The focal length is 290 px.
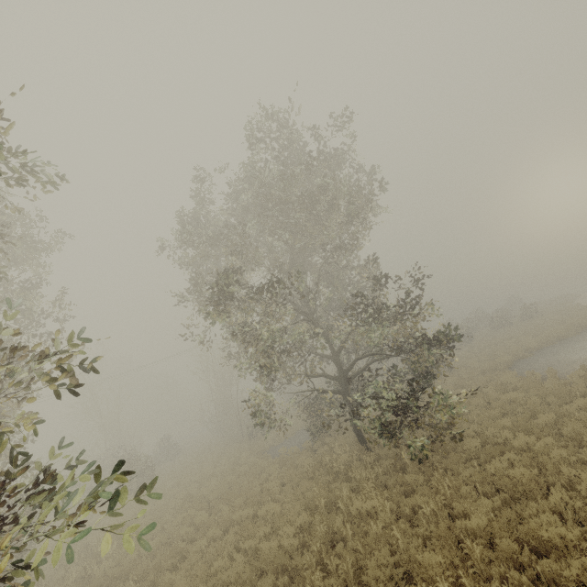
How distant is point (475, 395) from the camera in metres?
15.4

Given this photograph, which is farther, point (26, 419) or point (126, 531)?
point (26, 419)

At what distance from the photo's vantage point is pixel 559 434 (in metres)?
9.62

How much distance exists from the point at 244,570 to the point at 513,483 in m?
7.62

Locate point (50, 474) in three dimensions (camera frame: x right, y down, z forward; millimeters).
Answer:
(-3177, 2372, 3844)

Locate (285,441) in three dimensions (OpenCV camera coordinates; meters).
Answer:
(-0.59, 11.25, 22.28)

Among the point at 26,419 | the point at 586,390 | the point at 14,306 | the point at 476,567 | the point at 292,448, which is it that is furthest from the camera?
the point at 292,448

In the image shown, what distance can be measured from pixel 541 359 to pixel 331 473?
15791 mm

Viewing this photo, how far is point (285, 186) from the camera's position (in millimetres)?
11516

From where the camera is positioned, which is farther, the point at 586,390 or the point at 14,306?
the point at 586,390

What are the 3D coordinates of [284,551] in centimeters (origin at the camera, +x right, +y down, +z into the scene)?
(-25, 741, 842)

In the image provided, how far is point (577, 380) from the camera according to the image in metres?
12.4

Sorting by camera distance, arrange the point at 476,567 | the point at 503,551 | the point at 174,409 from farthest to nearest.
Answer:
1. the point at 174,409
2. the point at 476,567
3. the point at 503,551

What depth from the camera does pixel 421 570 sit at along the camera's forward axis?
624cm

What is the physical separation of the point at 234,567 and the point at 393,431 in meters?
6.33

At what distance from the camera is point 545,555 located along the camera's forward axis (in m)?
5.84

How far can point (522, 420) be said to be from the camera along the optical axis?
400 inches

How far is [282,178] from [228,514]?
1381 cm

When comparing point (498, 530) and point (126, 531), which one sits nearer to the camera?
point (126, 531)

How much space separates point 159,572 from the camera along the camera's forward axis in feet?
32.8

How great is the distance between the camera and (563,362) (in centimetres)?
1627

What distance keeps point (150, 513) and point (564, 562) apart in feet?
62.4

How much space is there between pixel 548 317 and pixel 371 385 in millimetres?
28899
